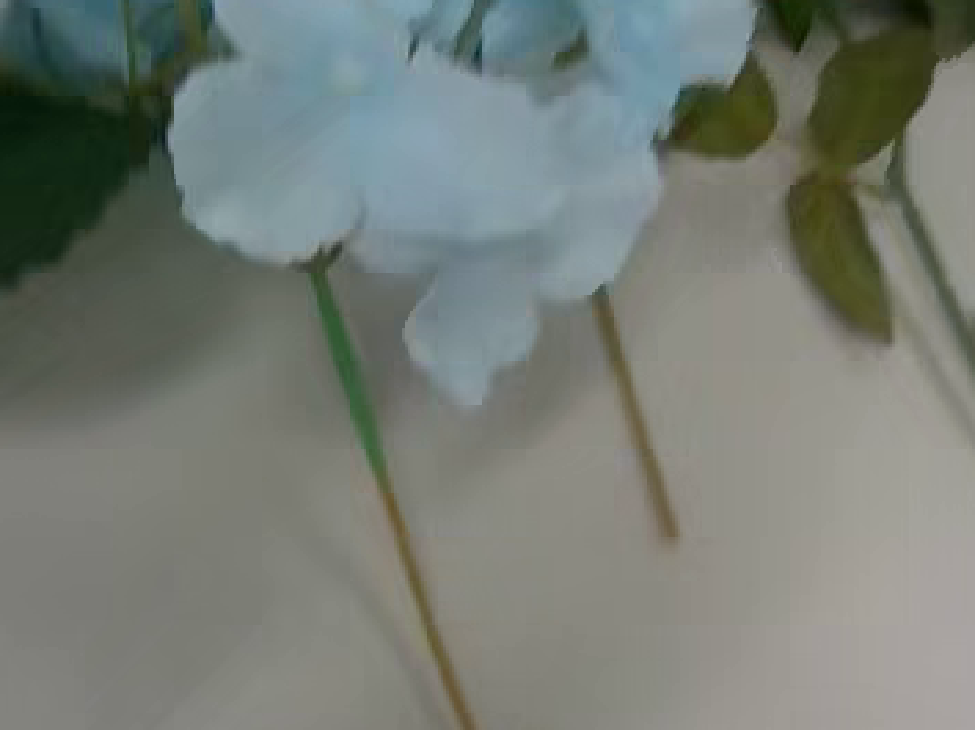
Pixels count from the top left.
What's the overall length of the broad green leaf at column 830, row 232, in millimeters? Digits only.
53
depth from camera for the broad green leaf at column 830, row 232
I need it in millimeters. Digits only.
340
